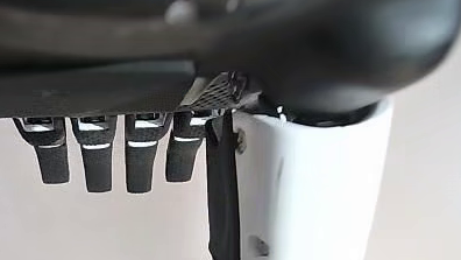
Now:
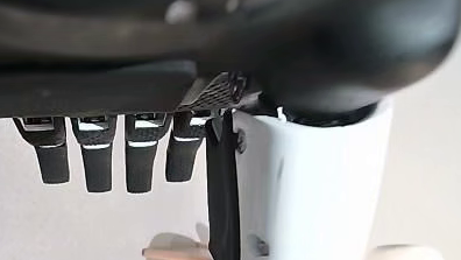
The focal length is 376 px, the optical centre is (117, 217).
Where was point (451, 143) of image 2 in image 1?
out of view
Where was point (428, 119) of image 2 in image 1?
[390, 255]
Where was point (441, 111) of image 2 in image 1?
[401, 250]
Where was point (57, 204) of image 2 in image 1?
out of view
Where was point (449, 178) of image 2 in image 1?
out of view
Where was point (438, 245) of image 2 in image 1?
out of view
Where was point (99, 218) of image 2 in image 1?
out of view
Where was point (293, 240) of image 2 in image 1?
on the gripper
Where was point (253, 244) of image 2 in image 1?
on the gripper
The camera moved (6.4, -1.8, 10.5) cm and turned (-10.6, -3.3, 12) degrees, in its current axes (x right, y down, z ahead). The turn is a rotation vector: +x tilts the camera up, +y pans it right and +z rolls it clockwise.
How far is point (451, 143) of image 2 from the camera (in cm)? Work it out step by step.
In image 1: out of view, so can't triangulate
Depth by eye ≈ 116.9 cm
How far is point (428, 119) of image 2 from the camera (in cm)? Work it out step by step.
In image 1: (390, 255)
Lens distortion: small
With the camera's turn undone = (390, 255) rotated by (10.6, 3.3, -12) degrees = (423, 122)
Disparity in x = 423 − 428 = -5 px, too small to triangulate
Depth by eye ≈ 120.6 cm
